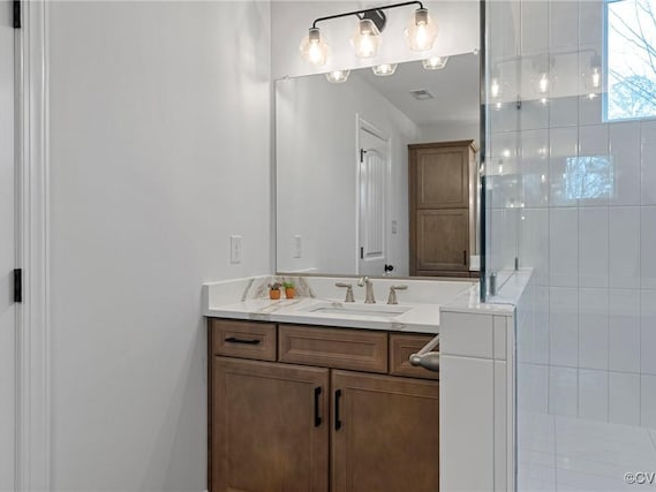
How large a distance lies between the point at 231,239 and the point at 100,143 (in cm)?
76

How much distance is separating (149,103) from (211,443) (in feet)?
4.59

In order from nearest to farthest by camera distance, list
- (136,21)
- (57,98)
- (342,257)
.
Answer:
1. (57,98)
2. (136,21)
3. (342,257)

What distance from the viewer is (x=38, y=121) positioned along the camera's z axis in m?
1.31

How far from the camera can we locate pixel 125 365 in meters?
1.60

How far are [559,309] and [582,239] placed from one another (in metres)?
0.29

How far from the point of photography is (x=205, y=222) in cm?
198

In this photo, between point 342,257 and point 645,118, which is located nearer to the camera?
point 645,118

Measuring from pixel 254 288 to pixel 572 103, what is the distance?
5.24 feet

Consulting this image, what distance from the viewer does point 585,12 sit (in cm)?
183

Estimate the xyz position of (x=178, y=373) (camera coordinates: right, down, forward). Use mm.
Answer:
(-594, 507, 1835)

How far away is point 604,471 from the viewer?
1.50 meters

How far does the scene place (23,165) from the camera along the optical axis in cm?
128

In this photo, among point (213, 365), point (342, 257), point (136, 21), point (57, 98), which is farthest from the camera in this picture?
point (342, 257)

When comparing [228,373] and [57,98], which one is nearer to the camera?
[57,98]

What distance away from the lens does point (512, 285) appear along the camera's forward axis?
3.66ft

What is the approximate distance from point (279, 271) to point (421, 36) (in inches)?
51.9

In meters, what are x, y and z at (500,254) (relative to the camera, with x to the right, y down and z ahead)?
(0.40, 0.02, 1.07)

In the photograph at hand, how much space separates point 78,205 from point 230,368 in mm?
883

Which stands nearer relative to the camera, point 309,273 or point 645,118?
point 645,118

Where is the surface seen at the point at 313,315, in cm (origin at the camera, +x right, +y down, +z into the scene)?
(-6, 27, 181)

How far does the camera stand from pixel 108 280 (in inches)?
60.6

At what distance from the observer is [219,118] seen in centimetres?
205
